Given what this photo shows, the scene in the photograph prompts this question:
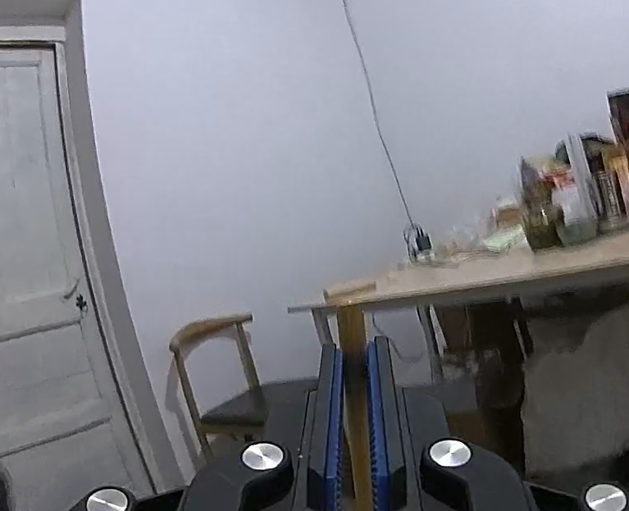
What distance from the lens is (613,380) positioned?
1.311m

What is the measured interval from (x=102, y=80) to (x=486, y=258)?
150.6cm

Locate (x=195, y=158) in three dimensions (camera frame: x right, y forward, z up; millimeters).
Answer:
(-477, 1953, 381)

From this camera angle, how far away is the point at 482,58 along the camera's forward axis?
2.263 metres

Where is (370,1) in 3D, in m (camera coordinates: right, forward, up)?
(0.310, 2.685, 1.487)

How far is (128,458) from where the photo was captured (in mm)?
1791

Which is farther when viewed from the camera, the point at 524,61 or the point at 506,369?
the point at 524,61

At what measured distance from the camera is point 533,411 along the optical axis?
135.9 centimetres

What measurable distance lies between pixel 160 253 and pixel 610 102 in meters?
1.743

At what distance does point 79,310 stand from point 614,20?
8.286 ft

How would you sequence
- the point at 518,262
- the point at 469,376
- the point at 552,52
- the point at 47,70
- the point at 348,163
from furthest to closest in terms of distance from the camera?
the point at 348,163, the point at 552,52, the point at 47,70, the point at 469,376, the point at 518,262

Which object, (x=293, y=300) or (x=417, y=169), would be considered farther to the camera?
(x=417, y=169)

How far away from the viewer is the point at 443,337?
6.692 feet

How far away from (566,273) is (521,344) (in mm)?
820

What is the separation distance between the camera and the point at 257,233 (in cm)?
209.3

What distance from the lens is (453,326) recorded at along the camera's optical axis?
1.976m

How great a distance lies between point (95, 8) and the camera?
173.7 centimetres

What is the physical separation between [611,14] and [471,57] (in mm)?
756

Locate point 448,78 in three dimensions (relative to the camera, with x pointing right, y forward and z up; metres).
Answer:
(0.680, 2.423, 0.910)

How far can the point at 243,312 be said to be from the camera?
1.974 metres

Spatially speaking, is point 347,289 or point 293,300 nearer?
point 347,289

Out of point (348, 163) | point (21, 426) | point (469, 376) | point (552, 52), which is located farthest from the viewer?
point (348, 163)

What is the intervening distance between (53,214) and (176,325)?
0.647m
